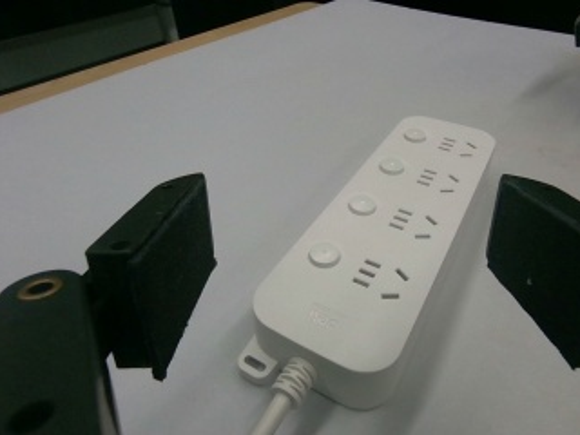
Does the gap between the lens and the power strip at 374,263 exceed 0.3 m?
No.

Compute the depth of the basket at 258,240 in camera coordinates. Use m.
The camera can't see the basket from here.

